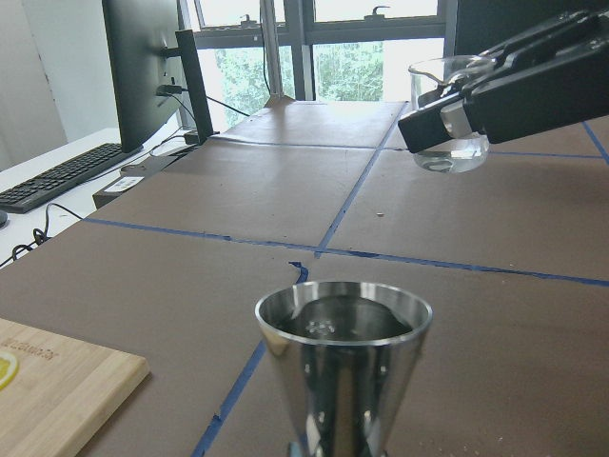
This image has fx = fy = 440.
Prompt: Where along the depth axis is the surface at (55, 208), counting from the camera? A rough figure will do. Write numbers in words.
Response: Forty inches

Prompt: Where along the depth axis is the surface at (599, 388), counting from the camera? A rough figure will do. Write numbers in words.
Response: Fourteen inches

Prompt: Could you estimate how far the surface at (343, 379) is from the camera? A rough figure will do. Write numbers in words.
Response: Seven inches

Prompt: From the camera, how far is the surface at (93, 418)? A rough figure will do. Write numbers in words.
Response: Fourteen inches

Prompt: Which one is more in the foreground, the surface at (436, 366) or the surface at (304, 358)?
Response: The surface at (304, 358)

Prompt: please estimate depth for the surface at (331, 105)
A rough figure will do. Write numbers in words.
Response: Forty-nine inches

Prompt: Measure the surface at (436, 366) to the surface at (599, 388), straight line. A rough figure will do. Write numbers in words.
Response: Five inches

